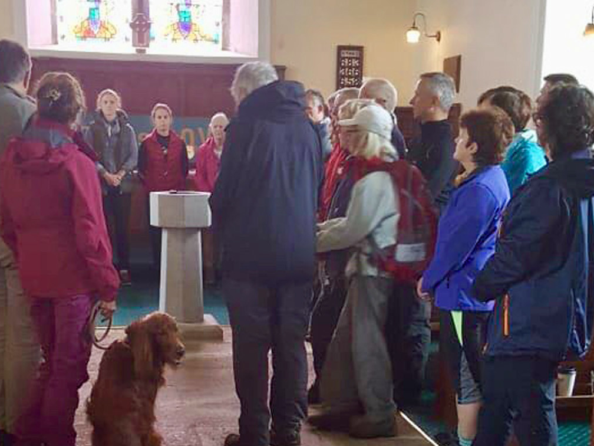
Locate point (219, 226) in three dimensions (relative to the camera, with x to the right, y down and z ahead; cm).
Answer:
(-28, 1, 258)

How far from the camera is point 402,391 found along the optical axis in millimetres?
3554

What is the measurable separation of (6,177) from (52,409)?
820mm

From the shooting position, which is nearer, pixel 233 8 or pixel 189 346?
pixel 189 346

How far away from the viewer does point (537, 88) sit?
253 inches

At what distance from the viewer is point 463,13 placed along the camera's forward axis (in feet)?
26.1

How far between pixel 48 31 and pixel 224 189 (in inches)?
283

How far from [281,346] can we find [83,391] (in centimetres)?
133

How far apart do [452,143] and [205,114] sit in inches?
229

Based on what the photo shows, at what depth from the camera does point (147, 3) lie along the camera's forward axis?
29.3 ft

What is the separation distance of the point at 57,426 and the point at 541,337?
1651 millimetres

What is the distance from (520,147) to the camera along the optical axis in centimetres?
295

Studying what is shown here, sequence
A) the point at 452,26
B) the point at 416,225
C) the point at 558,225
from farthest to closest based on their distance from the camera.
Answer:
1. the point at 452,26
2. the point at 416,225
3. the point at 558,225

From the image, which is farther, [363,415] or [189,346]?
[189,346]

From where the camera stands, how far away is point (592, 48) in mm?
6241

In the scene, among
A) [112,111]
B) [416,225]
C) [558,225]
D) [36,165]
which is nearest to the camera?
[558,225]

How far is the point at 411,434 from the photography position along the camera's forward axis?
3.02 m

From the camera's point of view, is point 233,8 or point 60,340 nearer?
point 60,340

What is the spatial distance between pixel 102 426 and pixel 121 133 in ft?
12.9

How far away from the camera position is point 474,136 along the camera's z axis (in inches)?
95.2

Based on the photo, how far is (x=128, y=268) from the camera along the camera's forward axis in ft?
19.8

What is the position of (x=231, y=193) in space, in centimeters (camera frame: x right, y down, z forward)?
(-23, -10, 250)

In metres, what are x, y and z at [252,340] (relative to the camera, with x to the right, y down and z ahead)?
(-0.16, 0.42, 2.59)
